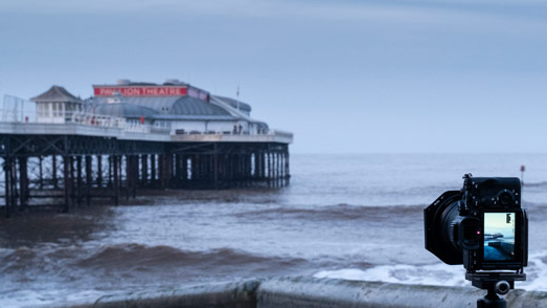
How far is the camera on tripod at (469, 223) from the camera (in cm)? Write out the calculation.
Edge pixels: (477, 177), (477, 285)
Real span ≈ 23.4 cm
Span in pixels = 285 − 177 = 108 px
Focal length ≈ 980 px
Distance = focal length × real span ÷ span in pixels = 980 × 23.4 ÷ 108 = 212.3 cm
